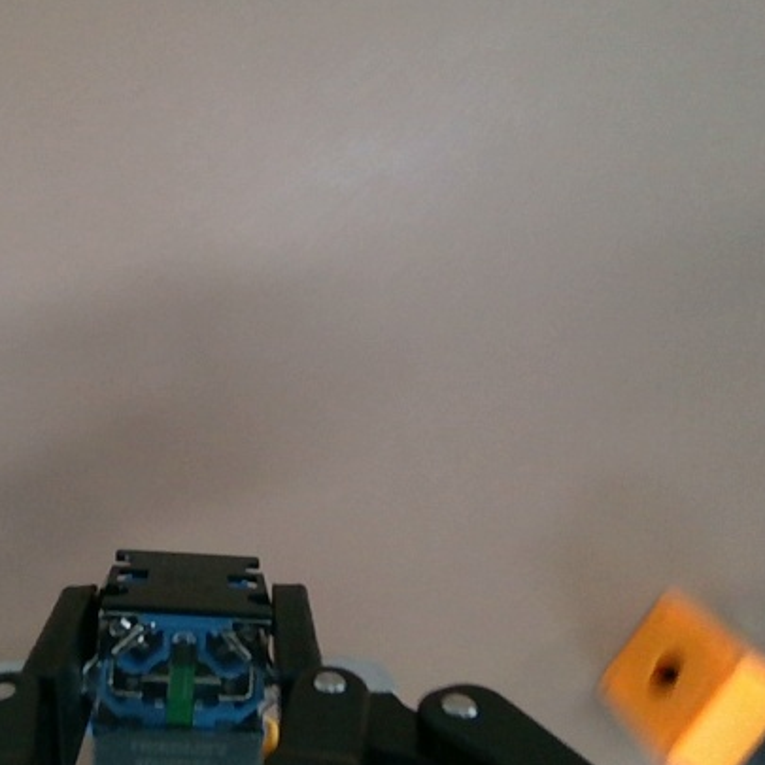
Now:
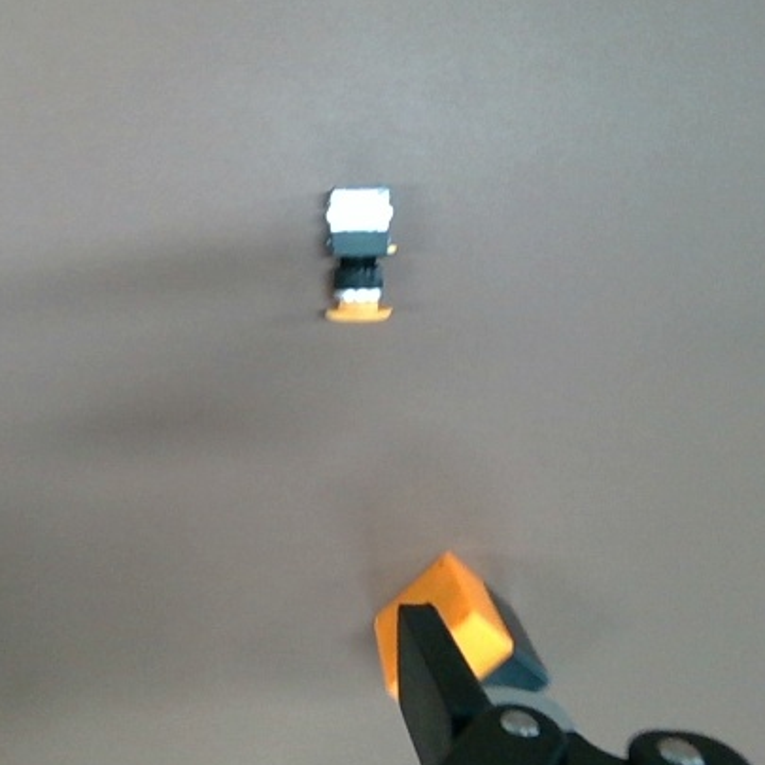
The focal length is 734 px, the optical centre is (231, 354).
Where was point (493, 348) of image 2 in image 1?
[676, 370]
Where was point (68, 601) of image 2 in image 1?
hidden
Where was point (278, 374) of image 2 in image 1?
[456, 441]
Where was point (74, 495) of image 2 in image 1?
hidden
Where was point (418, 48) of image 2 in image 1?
[546, 80]
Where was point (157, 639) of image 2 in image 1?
hidden
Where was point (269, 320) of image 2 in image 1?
[437, 386]
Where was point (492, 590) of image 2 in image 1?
[720, 624]
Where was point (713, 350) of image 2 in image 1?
out of view
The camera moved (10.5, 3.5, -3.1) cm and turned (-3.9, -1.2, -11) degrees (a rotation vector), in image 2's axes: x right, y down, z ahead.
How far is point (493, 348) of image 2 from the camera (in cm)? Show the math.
Match in image 1: (676, 370)
Lens distortion: small
Corrected for the turn = (676, 370) rotated by (3.9, 1.2, 11) degrees = (689, 407)
Disparity in x = 689 - 493 = 196 px
Pixels from centre = 689 - 231 = 458 px
Depth = (focal length * move right - pixels from centre * move ahead) / disparity = (734 * 10.5 - 458 * (-3.1)) / 196 = (7707 - (-1419.8)) / 196 = 9126.8 / 196 = 46.6 cm
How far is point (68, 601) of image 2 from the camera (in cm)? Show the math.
Match in image 1: hidden, so can't triangulate
Depth by eye ≈ 52.2 cm
